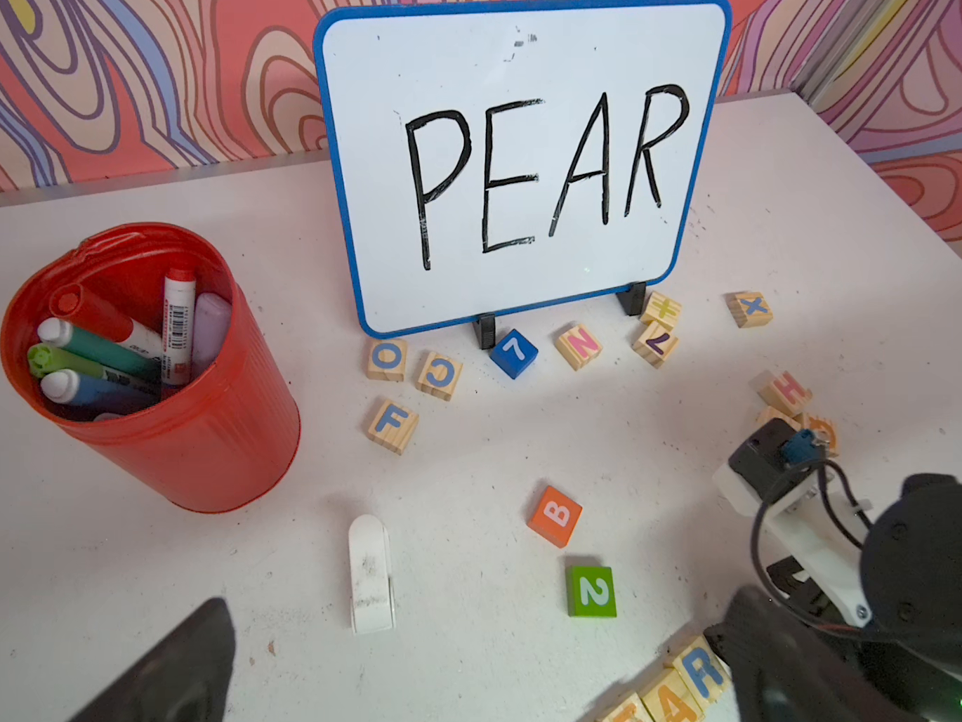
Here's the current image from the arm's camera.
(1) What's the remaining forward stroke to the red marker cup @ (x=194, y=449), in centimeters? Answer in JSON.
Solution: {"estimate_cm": 13.3}
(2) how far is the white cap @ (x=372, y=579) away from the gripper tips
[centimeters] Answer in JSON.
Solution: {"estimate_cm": 21.3}
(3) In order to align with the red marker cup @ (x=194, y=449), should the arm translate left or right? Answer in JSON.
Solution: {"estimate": "left"}
